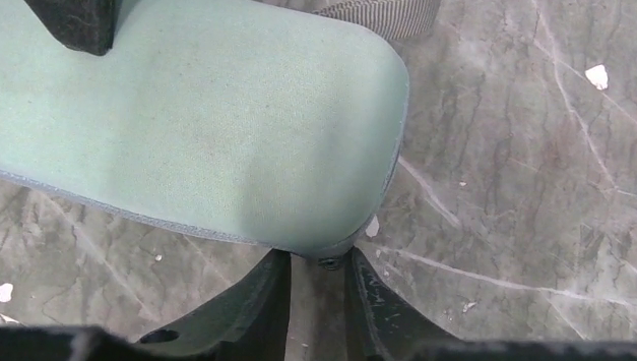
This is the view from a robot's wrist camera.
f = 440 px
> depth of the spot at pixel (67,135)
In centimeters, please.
Approximately 12.0 cm.
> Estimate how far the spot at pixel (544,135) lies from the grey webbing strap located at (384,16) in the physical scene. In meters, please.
~0.078 m
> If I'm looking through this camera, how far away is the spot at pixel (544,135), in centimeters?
Roughly 16.7 cm from the viewpoint.
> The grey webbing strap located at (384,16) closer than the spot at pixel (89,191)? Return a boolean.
False
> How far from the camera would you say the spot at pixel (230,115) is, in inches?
Approximately 4.7 in.
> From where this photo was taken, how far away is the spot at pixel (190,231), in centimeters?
It's roughly 13.1 cm from the lens.
